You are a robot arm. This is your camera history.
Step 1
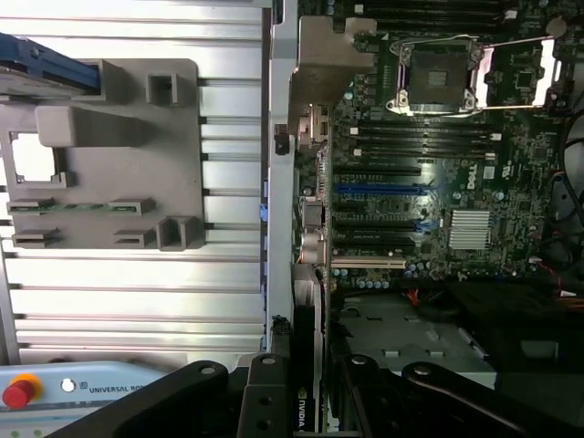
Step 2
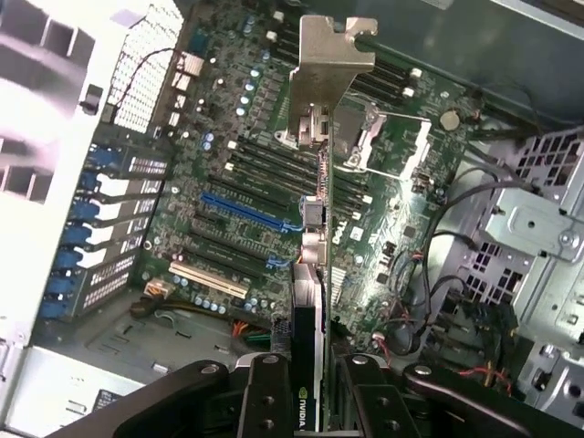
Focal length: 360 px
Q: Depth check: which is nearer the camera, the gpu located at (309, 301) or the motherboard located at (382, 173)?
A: The gpu
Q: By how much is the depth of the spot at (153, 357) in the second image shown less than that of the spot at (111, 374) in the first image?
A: 12.9 centimetres
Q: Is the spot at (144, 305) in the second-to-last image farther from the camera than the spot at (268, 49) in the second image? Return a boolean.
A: True
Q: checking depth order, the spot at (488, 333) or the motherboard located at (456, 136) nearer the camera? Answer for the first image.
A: The spot at (488, 333)
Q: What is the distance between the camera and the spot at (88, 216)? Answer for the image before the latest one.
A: About 40.2 centimetres
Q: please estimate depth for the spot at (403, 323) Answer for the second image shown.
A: About 39.2 centimetres
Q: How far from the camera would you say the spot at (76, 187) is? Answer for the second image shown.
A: About 23.1 centimetres
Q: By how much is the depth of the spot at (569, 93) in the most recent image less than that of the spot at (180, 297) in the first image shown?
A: 12.1 centimetres
